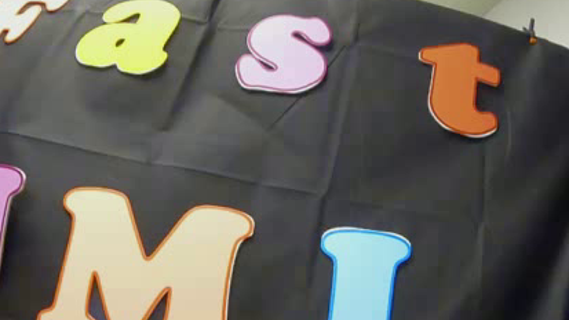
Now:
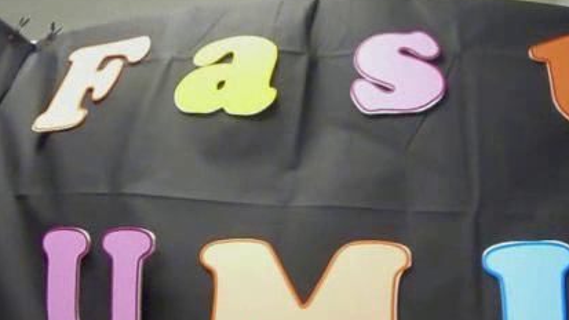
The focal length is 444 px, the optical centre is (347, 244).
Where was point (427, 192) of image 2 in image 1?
[283, 169]
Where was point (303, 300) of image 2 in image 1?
[148, 253]
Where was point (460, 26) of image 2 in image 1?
[359, 19]
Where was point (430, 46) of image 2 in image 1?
[323, 33]
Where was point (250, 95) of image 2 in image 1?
[142, 56]
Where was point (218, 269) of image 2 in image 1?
[77, 214]
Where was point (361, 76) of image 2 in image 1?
[250, 52]
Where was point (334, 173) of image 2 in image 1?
[201, 139]
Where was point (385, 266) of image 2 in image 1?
[228, 233]
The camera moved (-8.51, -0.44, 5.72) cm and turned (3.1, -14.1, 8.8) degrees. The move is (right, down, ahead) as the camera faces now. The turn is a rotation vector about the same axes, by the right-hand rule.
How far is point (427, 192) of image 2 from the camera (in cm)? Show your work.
Same point in image 1: (283, 169)
Lens distortion: too large to triangulate
Depth by eye: about 78.9 cm
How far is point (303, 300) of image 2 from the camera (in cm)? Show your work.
Same point in image 1: (148, 253)
Lens distortion: too large to triangulate
Depth by eye: about 73.1 cm
